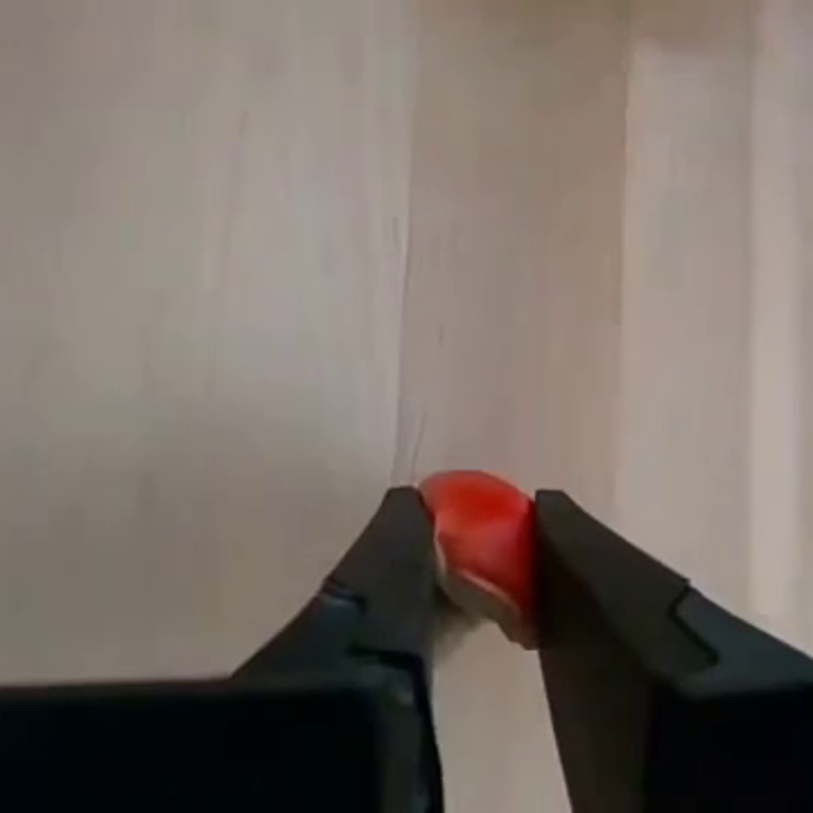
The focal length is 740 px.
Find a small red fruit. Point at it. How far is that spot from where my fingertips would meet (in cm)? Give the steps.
Where the fingertips would meet: at (476, 530), depth ≈ 10.9 cm
Small red fruit: at (475, 531), depth ≈ 10.0 cm
Forward = object depth − fingertip depth = 10.0 − 10.9 = -0.9 cm
Right of the fingertips ≈ -0.1 cm
Down from the fingertips ≈ -0.1 cm
Total distance = √(forward² + right² + down²) = √((-0.9)² + (-0.1)² + (-0.1)²) = 0.9 cm
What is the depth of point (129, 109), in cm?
14.2
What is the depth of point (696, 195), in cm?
16.7
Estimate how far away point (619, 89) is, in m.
0.165
